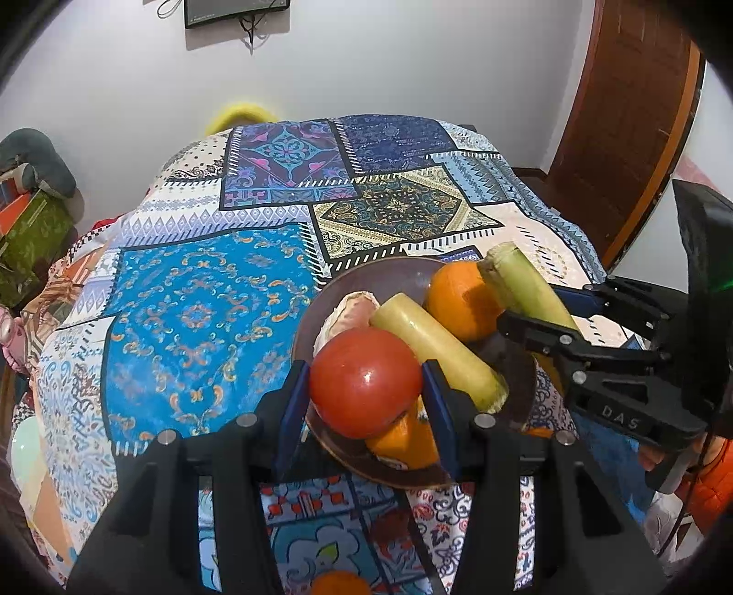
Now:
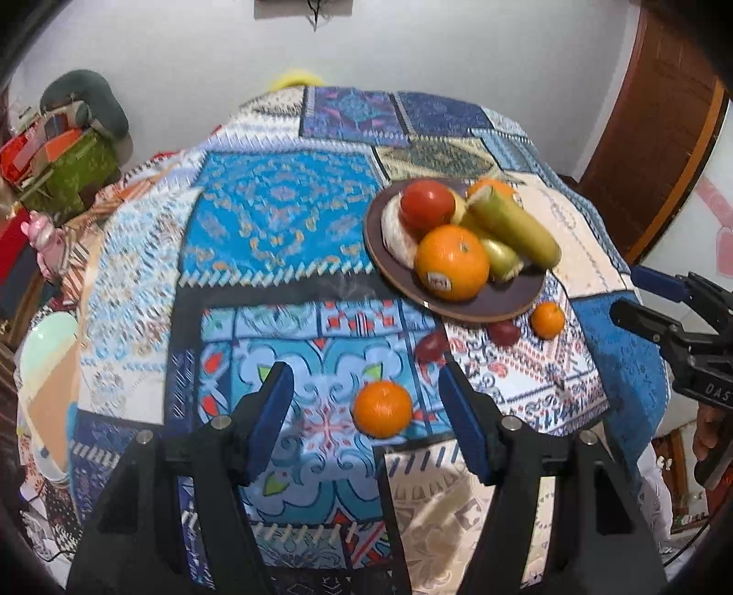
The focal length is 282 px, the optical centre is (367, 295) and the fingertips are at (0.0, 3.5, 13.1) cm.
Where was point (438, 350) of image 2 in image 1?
[399, 522]
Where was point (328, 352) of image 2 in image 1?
[275, 541]
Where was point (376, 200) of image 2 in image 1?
[309, 313]
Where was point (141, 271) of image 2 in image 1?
[77, 438]
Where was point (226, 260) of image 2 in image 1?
[149, 427]
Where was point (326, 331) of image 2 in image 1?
[269, 520]
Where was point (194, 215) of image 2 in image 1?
[105, 367]
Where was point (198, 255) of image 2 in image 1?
[121, 423]
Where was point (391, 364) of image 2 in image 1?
[347, 544]
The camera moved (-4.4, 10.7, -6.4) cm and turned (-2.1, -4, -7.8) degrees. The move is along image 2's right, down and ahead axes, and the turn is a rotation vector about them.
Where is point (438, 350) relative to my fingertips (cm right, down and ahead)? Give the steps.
In image 1: (399, 522)
Lens distortion: too large to triangulate
Estimated depth ≈ 20.0 cm
Right of the camera ≈ 5.2 cm
Down from the camera ≈ 4.0 cm
From the fingertips = (right, down, depth) - fingertips = (5.2, 4.0, 20.0) - (0.0, 3.5, 13.1) = (5.2, 0.5, 6.9) cm
Would the fingertips close on that exact spot? no
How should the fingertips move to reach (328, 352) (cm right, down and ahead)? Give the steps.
In image 1: (275, 541)
Lens distortion: too large to triangulate
Estimated depth ≈ 19.9 cm
Right of the camera = (x - centre x) × depth / focal length = (328 - 367) × 19.9 / 282 = -2.8 cm
Down from the camera = (y - centre y) × depth / focal length = (352 - 295) × 19.9 / 282 = 4.0 cm
From the fingertips = (right, down, depth) - fingertips = (-2.8, 4.0, 19.9) - (0.0, 3.5, 13.1) = (-2.8, 0.5, 6.8) cm
Would the fingertips close on that exact spot? no
